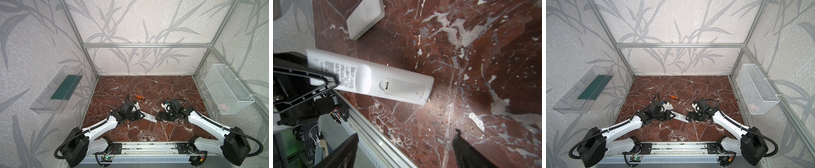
Q1. Tell me the distance between the white remote control at 368,76 and the worktop at 477,73. Answer in inches. Reply in plain English.
A1. It's about 5.9in.

Q2. Along the viewing direction, how far away is the worktop at 477,73 (inches)? Reply in plain English.
A2. Approximately 5.0in.

Q3. Would you say point 432,43 or point 343,146 is farther from the camera? Reply in plain English.
A3. Farther: point 432,43

Q4. Which sits further from the lens, the white remote control at 368,76 or point 354,143? Reply in plain English.
A4. the white remote control at 368,76

Q5. From the viewpoint of this shot, is point 366,41 under 24in away? Reply YES or NO.
A5. YES

Q6. Depth-wise, which is further back, point 400,23 or point 467,8? Reply in plain English.
A6. Point 400,23 sits farther back.

Q7. So how far away from us is point 445,22 in this picture (inches)? Reply in plain English.
A7. 5.6in.

